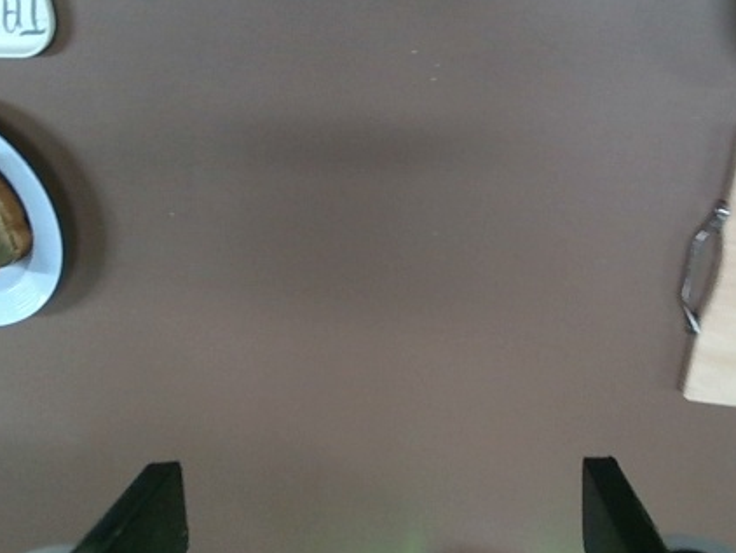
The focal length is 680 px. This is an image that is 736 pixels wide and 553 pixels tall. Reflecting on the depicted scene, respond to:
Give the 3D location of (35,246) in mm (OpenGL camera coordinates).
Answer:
(-293, 27, -624)

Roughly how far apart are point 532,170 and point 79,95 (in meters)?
0.378

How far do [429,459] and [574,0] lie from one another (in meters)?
0.438

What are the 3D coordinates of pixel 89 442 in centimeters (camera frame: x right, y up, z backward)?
(-29.9, -17.8, -77.2)

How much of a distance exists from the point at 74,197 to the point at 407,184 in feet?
1.004

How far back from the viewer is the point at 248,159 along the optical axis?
56.1 cm

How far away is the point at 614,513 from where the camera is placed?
123mm

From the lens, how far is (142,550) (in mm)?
135

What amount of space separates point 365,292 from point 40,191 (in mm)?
287

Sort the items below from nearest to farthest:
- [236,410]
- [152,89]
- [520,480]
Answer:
[152,89] → [520,480] → [236,410]

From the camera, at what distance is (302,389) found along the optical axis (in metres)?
0.663

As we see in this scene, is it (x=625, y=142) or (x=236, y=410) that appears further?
(x=236, y=410)

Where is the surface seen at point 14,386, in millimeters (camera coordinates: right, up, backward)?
(-372, -115, -758)

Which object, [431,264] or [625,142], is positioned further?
[431,264]

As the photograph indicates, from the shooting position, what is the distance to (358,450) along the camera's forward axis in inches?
26.93

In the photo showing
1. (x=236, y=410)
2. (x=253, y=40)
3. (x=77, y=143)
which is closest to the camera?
(x=253, y=40)

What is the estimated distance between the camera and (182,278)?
63.6 cm

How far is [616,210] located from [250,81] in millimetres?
302

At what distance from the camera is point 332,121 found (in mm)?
527

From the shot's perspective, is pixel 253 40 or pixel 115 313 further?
pixel 115 313

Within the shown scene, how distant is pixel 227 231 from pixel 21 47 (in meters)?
0.220

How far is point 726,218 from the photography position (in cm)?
47.5

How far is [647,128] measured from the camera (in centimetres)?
46.9
